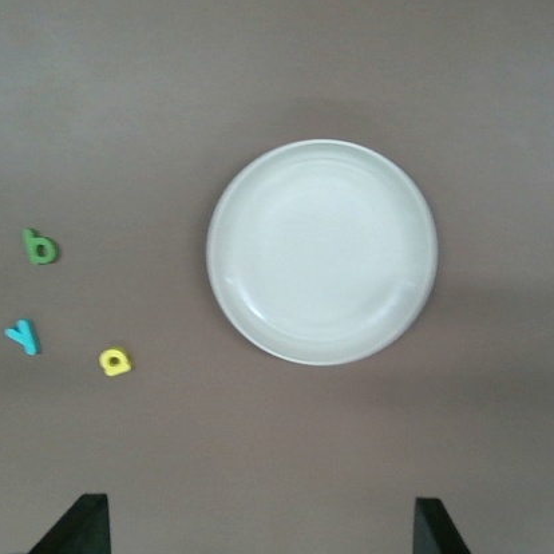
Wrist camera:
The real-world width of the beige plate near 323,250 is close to 20.2 centimetres.
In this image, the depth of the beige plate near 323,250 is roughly 47.2 centimetres.
